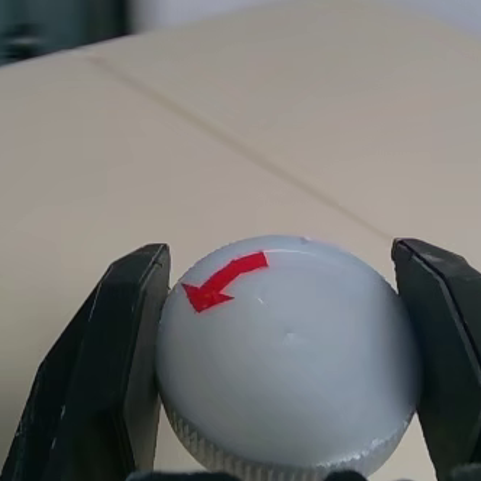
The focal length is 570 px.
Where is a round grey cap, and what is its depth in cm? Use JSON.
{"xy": [283, 365], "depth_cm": 10.0}
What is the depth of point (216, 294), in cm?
11.0
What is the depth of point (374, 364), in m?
0.102
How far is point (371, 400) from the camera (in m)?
0.098
